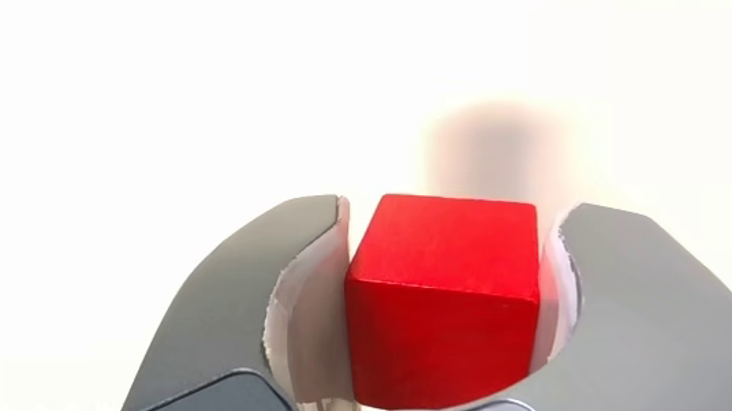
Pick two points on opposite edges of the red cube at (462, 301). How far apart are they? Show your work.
Actual size ≈ 3.8 cm
Opposite edges: (346, 301), (540, 301)
Size in the image = 540 - 346 = 194 px
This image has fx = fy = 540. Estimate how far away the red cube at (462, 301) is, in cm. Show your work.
Depth = focal length × actual size / size in the image = 540 × 3.8 / 194 = 10.6 cm
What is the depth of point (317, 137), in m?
0.259
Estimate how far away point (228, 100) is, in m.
0.255
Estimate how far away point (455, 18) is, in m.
0.224
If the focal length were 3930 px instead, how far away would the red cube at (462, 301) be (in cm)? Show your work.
Depth = focal length × actual size / size in the image = 3930 × 3.8 / 194 = 77.0 cm
